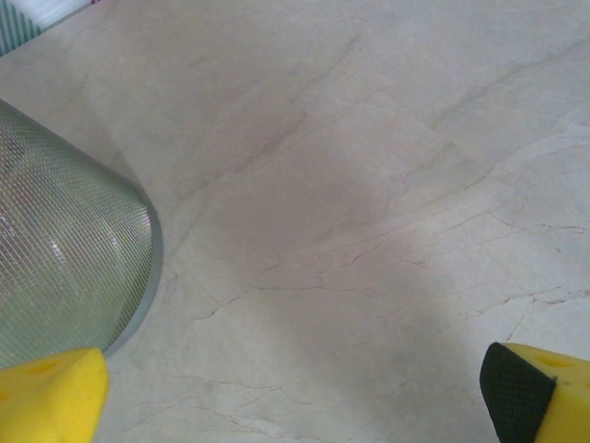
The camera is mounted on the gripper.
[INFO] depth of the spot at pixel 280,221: 14 in.
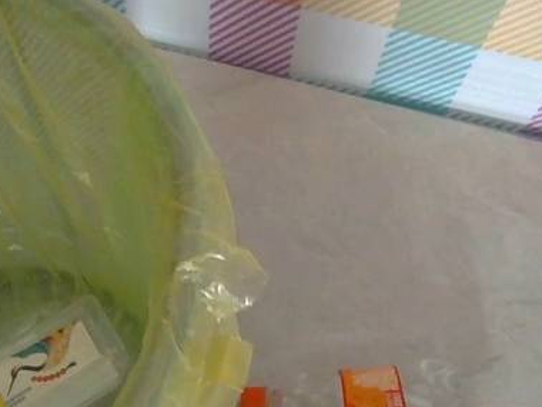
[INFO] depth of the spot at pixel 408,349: 18 in.
